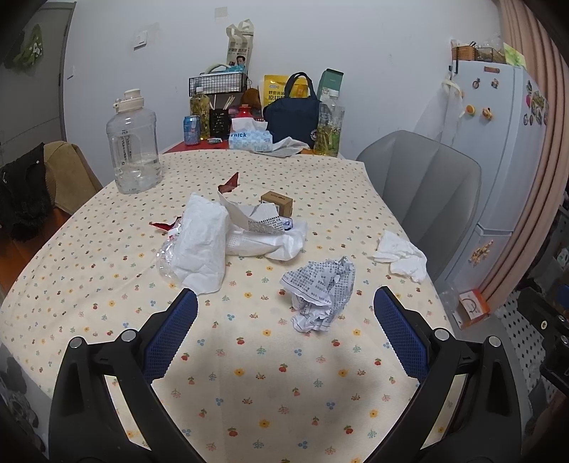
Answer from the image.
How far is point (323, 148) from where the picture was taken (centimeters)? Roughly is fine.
70 cm

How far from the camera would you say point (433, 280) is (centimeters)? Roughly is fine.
51 cm

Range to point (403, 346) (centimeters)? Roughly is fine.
7 cm

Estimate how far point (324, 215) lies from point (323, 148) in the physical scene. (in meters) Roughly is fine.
0.41 m

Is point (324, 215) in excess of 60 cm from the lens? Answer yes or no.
No

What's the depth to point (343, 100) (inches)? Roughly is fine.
38 in

